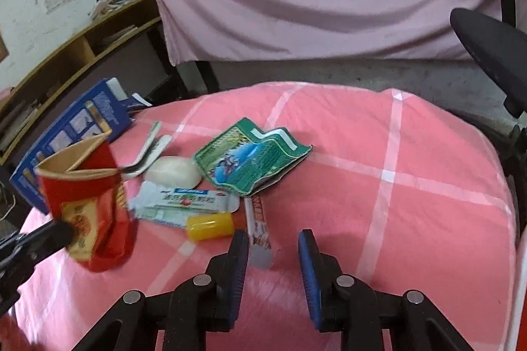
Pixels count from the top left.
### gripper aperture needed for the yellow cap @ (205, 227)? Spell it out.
sixteen millimetres

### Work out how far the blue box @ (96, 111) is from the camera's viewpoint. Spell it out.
two hundred twenty-eight millimetres

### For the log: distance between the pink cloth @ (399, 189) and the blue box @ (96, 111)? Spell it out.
three hundred twenty-eight millimetres

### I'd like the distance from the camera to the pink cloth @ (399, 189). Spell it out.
one hundred thirty-six millimetres

